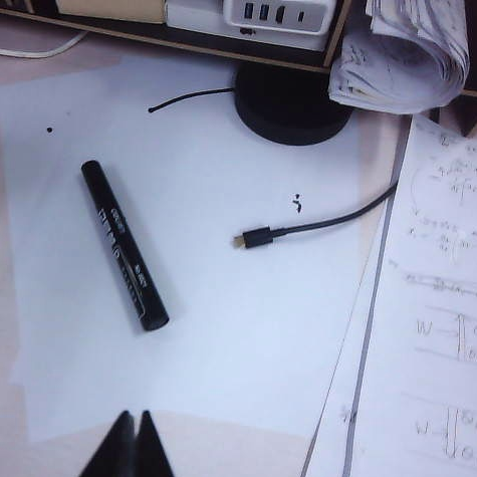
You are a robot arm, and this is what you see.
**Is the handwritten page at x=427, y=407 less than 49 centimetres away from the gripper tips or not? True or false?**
true

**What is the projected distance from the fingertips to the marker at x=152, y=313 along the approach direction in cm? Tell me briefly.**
Something like 15.4 centimetres.

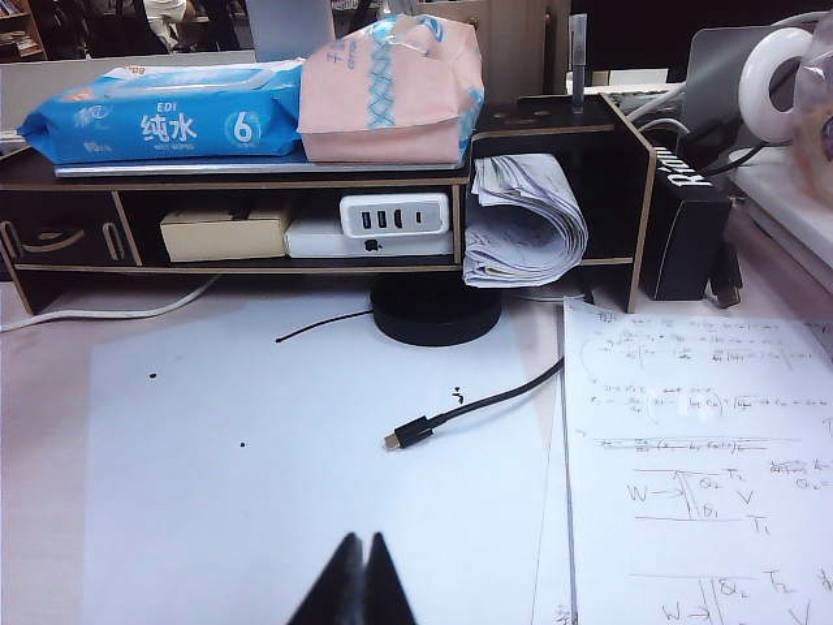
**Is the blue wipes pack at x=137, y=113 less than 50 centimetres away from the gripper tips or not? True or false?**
true

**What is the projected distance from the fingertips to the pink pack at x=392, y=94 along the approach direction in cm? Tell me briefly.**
Something like 33.5 centimetres.

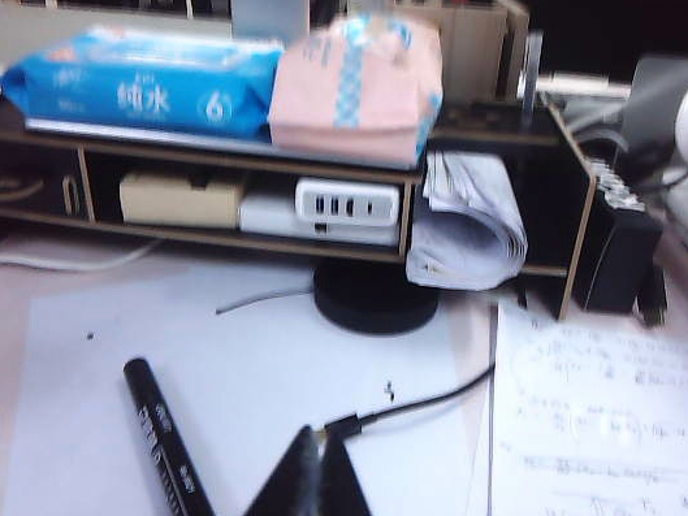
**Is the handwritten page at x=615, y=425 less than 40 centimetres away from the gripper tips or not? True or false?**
true

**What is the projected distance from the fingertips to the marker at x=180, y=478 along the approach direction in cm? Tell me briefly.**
Something like 11.1 centimetres.

